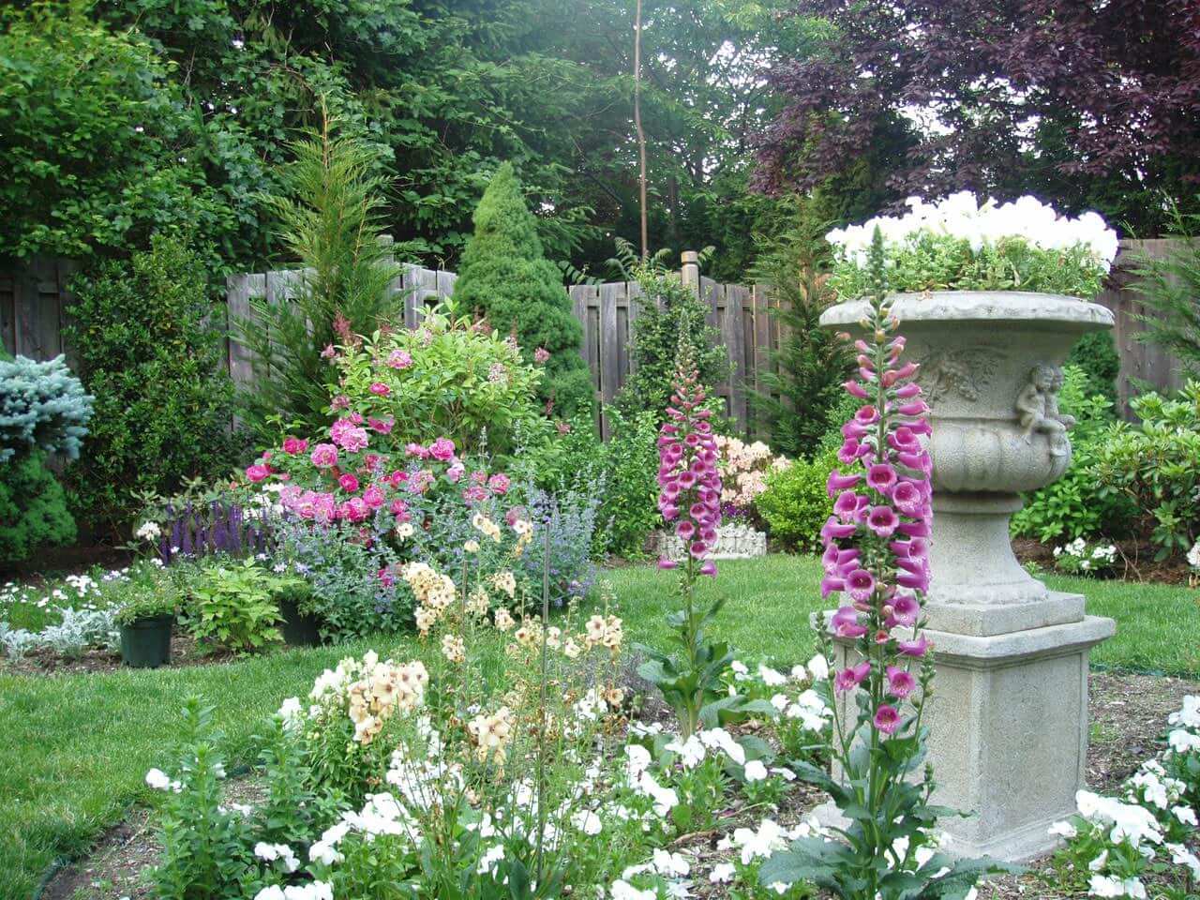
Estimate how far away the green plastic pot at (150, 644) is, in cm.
487.9
